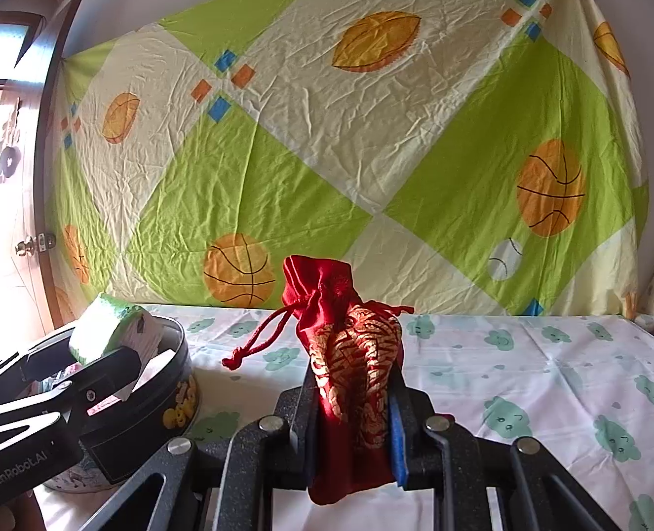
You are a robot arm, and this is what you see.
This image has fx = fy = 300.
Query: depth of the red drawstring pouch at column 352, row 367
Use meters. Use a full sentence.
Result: Measured from the camera, the red drawstring pouch at column 352, row 367 is 0.098 m away.
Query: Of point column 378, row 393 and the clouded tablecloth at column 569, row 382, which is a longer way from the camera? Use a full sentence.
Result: Between point column 378, row 393 and the clouded tablecloth at column 569, row 382, the more distant from the lens is the clouded tablecloth at column 569, row 382.
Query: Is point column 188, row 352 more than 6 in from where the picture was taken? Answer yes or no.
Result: Yes
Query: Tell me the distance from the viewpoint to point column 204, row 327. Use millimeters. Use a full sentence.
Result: Point column 204, row 327 appears at a camera distance of 496 mm.
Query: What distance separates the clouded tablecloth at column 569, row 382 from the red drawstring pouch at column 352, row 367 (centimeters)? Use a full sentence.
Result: The direct distance between the clouded tablecloth at column 569, row 382 and the red drawstring pouch at column 352, row 367 works out to 30.6 cm.
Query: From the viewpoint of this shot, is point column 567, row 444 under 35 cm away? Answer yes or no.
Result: Yes
